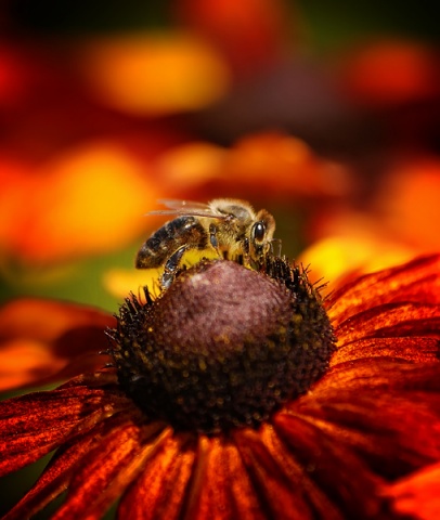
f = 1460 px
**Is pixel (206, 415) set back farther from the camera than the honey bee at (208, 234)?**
no

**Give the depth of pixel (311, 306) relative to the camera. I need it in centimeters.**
11.8

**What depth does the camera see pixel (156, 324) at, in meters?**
0.114

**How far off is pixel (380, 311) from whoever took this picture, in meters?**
0.123

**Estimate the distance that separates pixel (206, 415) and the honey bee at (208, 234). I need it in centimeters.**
2.5

